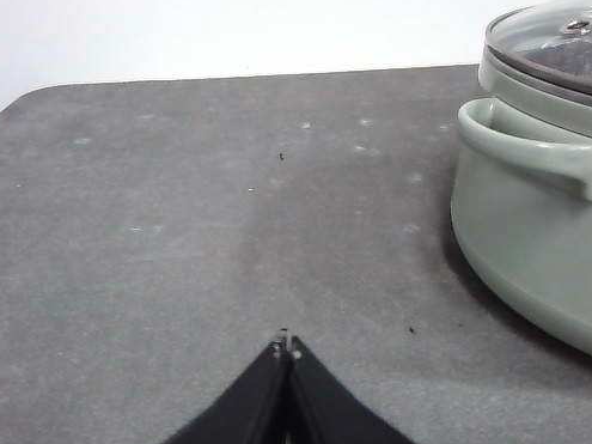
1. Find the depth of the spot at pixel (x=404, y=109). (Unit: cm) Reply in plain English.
It's roughly 62.1 centimeters from the lens.
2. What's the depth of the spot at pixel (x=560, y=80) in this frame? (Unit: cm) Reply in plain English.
It's about 23.8 centimeters away.
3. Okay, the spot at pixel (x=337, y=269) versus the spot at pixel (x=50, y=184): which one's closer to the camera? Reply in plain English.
The spot at pixel (x=337, y=269) is closer to the camera.
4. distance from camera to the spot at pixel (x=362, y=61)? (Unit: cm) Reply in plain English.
Depth: 78.0 centimeters.
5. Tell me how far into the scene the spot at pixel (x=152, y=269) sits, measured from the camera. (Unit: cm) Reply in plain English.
Roughly 37.1 centimeters from the viewpoint.
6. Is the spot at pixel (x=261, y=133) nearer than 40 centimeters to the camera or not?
no
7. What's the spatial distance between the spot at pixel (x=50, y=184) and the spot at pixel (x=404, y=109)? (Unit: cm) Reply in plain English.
The distance is about 38.0 centimeters.
